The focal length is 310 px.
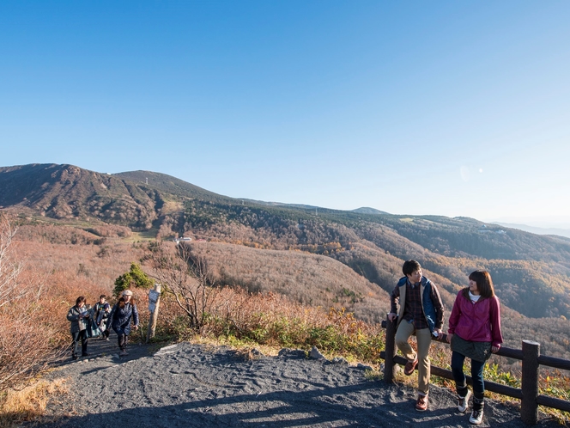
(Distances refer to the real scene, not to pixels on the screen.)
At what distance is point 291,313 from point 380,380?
4.98 metres

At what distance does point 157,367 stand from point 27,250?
33207mm

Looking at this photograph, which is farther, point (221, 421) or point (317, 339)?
point (317, 339)

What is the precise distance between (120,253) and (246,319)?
3863cm

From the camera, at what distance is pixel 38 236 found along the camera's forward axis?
47988mm

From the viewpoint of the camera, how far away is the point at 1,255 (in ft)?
32.3

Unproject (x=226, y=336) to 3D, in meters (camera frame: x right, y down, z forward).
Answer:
(-1.51, 3.27, 8.49)

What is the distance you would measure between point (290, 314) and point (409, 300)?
594 centimetres

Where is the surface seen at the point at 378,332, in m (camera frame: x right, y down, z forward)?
(2.52, 3.17, 8.18)

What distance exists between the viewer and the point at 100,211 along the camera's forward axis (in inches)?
3273

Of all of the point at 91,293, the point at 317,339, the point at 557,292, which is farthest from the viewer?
the point at 557,292

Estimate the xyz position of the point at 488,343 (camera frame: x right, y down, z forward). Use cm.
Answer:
(242, 154, 353)

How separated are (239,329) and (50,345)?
3991 mm

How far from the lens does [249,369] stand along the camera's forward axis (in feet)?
19.7

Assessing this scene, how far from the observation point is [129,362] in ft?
23.4

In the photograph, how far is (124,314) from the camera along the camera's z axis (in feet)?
27.8

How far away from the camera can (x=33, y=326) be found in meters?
6.07

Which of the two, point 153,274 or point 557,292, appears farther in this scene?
point 557,292

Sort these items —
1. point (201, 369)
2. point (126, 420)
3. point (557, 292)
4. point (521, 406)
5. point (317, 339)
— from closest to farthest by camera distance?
point (521, 406) → point (126, 420) → point (201, 369) → point (317, 339) → point (557, 292)

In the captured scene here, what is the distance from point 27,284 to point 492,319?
47.8 ft

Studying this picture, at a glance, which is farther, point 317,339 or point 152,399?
point 317,339

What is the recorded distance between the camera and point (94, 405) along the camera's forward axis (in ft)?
16.4

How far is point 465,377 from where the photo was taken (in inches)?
155
